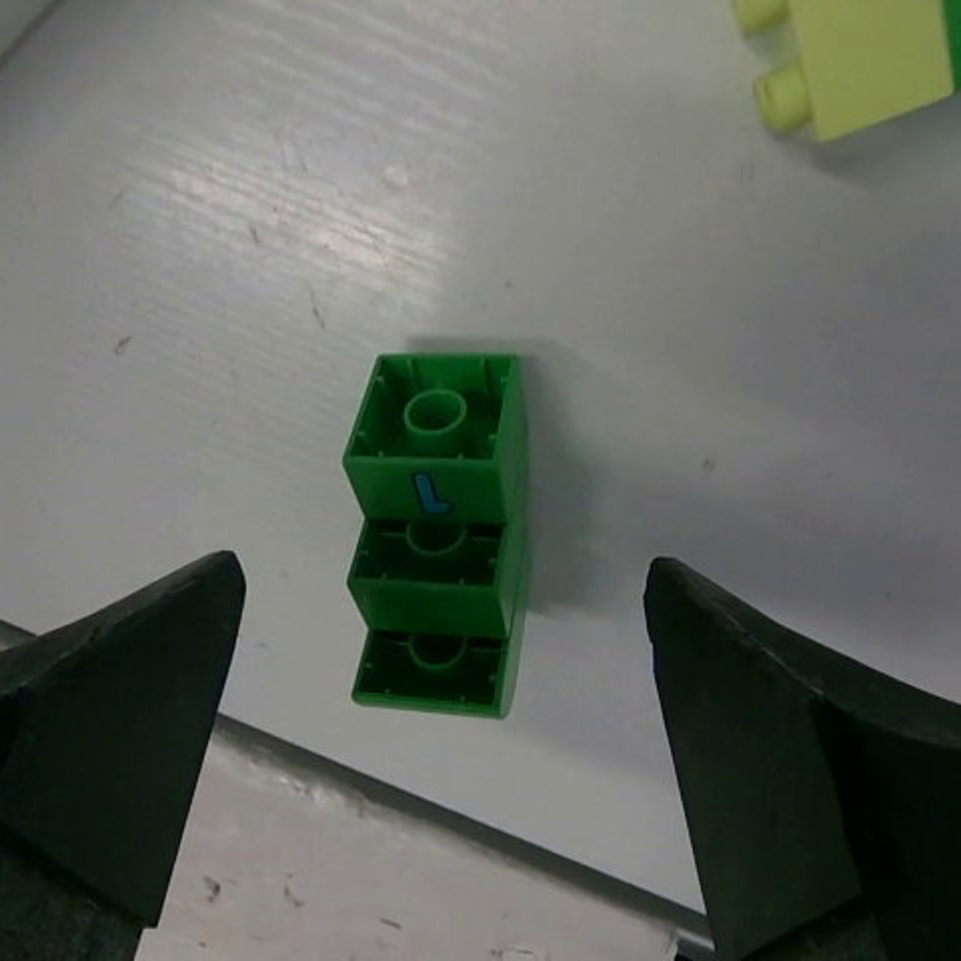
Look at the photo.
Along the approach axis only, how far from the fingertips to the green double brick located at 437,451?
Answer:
roughly 1 in
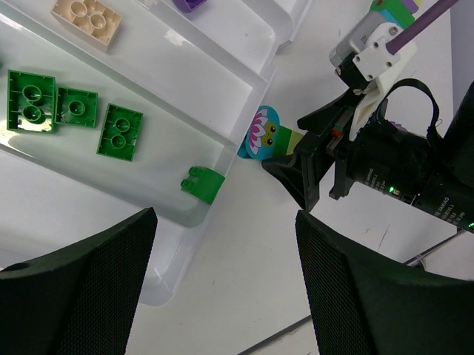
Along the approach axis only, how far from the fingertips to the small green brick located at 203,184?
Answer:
roughly 4 in
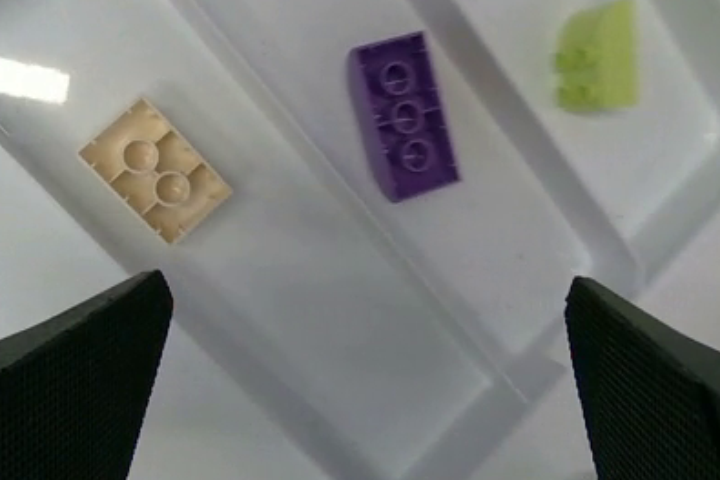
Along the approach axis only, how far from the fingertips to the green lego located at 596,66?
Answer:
roughly 7 in
